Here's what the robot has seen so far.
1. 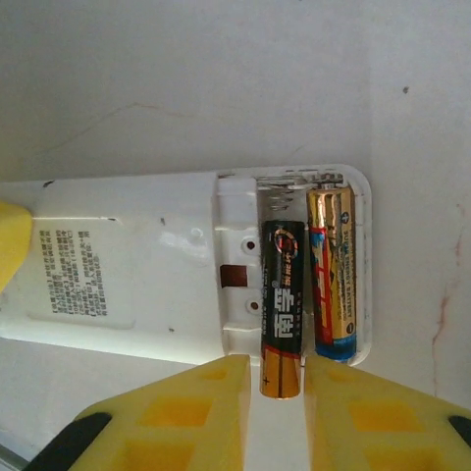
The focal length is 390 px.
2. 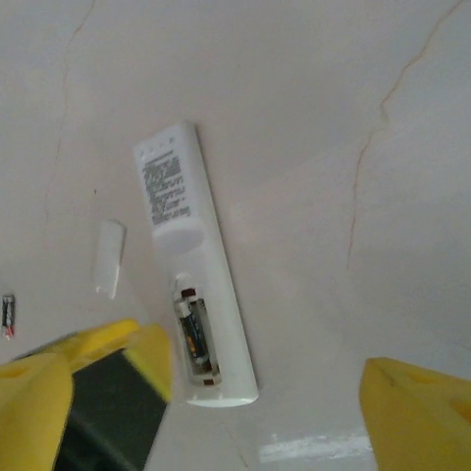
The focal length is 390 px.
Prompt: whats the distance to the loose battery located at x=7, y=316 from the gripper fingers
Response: 364 millimetres

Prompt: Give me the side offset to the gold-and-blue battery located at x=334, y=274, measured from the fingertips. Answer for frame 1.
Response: right: 13 millimetres

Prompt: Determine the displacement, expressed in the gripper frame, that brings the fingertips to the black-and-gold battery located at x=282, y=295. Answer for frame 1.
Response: right: 1 millimetre, then up: 18 millimetres, then forward: 8 millimetres

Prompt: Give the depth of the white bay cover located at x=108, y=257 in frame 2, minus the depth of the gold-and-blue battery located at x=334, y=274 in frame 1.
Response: 217 millimetres

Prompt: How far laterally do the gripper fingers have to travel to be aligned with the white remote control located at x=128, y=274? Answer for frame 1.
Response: left: 40 millimetres

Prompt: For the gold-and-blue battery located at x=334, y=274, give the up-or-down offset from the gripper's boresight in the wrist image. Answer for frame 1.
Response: up: 23 millimetres

